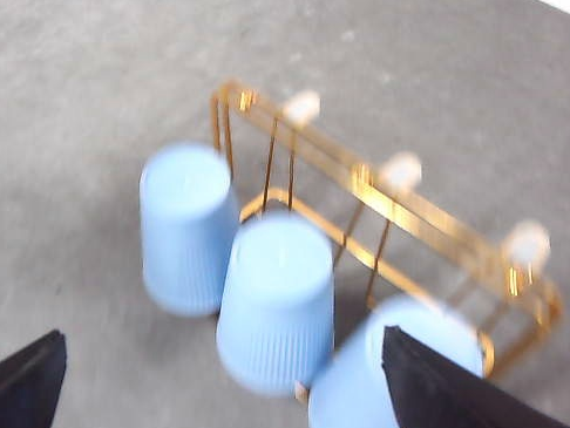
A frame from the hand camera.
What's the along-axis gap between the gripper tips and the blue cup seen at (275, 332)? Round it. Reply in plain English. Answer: Counting only the direction the gripper points, the blue cup seen at (275, 332) is ahead of the jaw tips by 6 in.
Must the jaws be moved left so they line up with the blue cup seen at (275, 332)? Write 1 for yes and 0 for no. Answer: 0
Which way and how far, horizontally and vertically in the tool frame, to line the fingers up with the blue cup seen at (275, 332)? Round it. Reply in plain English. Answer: To line the gripper up with the blue cup seen at (275, 332) in its own frame, it should move 1 in to the right and 4 in down.
